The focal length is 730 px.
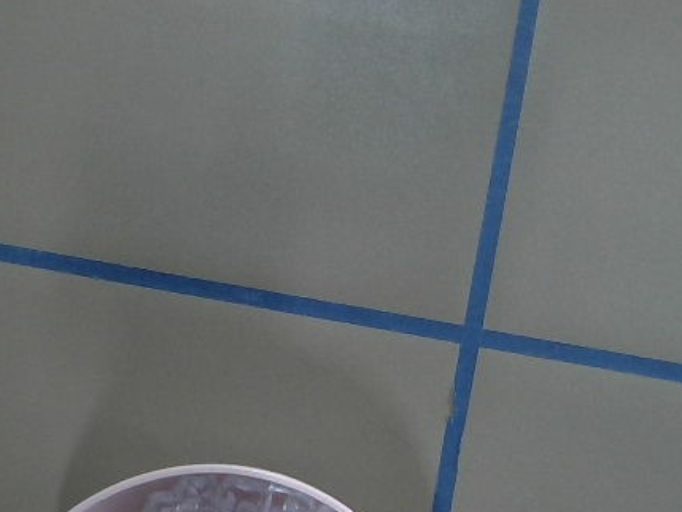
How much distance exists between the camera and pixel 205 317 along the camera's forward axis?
401mm

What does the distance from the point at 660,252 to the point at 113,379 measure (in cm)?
30.5

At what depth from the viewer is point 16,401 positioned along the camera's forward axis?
1.296ft

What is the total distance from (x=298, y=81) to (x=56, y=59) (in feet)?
0.451

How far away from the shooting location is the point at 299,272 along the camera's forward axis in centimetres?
40.4

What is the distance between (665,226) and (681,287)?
0.110ft

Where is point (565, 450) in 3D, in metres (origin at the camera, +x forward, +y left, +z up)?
(0.397, -0.120, -0.105)

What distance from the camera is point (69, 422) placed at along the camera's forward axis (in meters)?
0.394

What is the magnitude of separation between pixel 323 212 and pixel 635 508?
0.754 ft

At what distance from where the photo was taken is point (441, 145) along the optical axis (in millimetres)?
411

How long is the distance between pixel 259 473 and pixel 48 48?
0.889ft

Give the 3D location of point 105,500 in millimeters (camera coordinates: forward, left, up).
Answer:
(299, 99, -102)

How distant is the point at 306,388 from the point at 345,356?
28mm

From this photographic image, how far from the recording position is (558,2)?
418 mm

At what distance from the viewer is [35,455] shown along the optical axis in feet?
1.288

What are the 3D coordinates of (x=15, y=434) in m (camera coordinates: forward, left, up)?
(0.393, 0.180, -0.099)

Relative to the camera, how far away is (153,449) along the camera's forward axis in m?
0.394

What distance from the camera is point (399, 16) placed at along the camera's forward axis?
0.416 meters
